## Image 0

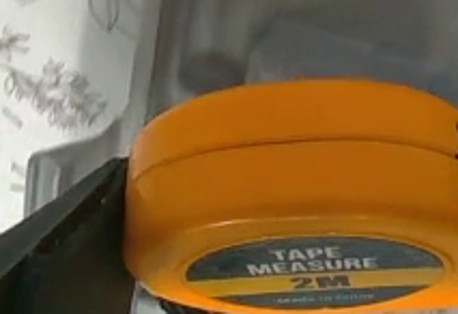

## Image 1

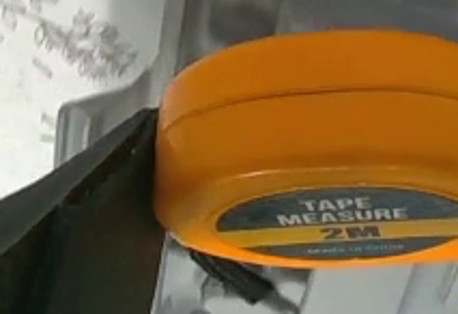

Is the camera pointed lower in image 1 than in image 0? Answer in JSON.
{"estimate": "yes"}

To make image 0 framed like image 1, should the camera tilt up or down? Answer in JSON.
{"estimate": "down"}

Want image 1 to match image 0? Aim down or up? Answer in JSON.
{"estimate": "up"}

